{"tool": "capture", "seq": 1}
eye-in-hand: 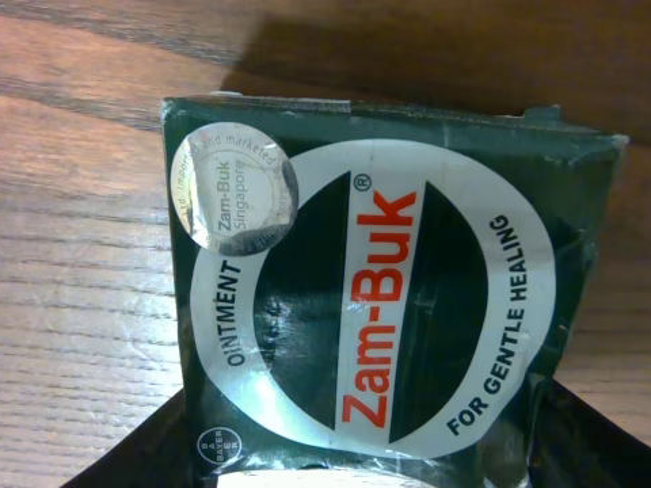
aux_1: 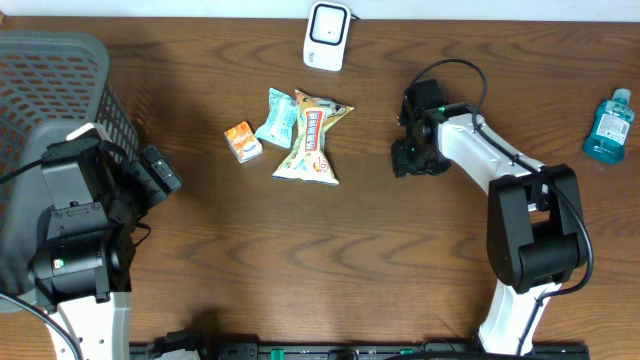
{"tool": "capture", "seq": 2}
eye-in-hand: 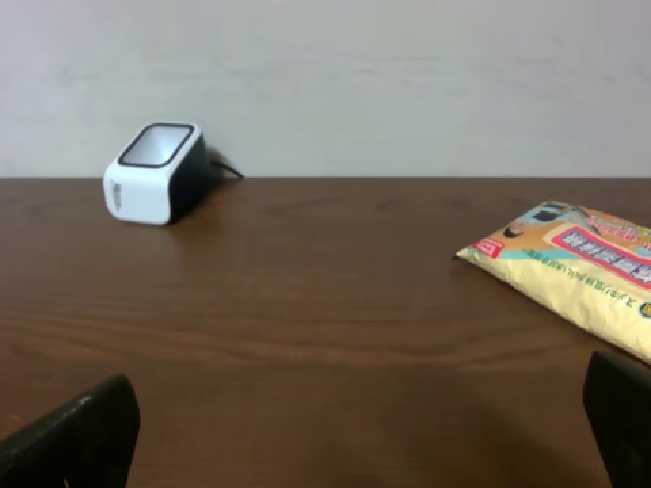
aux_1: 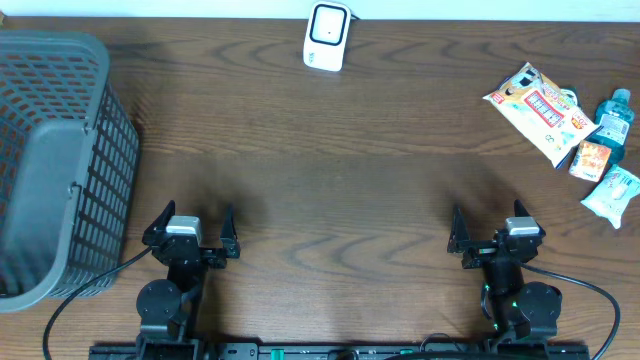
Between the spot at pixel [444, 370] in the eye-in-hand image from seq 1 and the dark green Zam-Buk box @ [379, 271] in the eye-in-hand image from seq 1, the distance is 0.020m.
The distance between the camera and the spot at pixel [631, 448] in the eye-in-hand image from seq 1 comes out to 0.058m.
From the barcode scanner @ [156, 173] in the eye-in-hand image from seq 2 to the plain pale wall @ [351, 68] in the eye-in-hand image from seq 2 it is 0.263m.
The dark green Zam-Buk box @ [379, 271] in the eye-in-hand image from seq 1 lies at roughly 0.064m from the camera.
